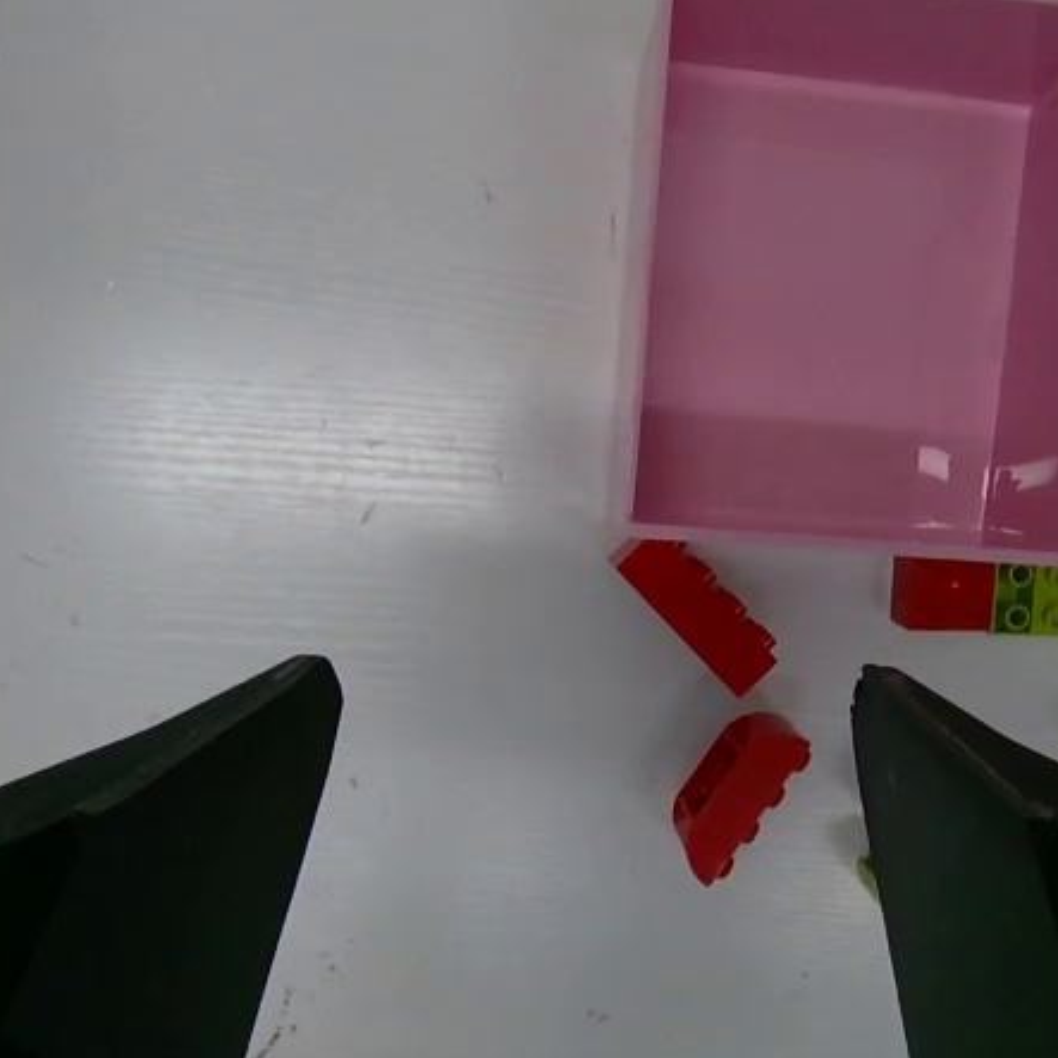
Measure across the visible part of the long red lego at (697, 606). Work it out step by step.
Actual size ≈ 2.1 cm
Edges: (675, 628), (720, 586)
Size in pixels = √((720 - 675)² + (628 - 586)²) = 62 px
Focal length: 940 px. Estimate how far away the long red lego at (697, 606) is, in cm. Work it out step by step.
Distance = focal length · actual size / size in pixels = 940 · 2.1 / 62 = 31.8 cm
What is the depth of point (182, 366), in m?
0.325
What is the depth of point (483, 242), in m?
0.330
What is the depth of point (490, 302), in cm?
33.3
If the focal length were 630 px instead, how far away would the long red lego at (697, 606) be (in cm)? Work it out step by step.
Distance = focal length · actual size / size in pixels = 630 · 2.1 / 62 = 21.3 cm
